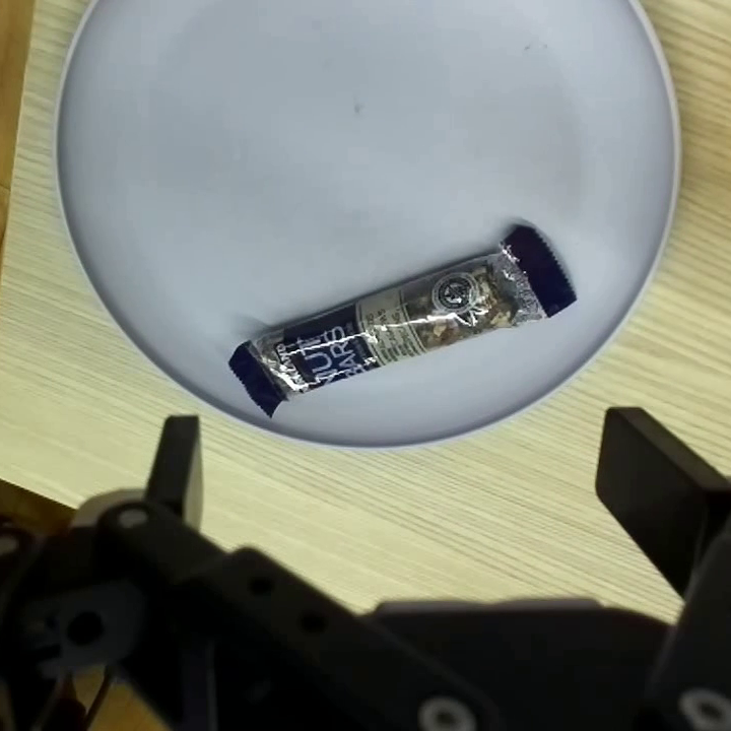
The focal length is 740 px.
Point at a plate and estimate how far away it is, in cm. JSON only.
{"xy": [305, 162], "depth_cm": 32.6}
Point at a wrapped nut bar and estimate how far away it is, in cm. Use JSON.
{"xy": [402, 323], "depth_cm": 33.8}
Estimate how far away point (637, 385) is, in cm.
35.5
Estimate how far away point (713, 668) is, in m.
0.074
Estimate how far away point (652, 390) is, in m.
0.355
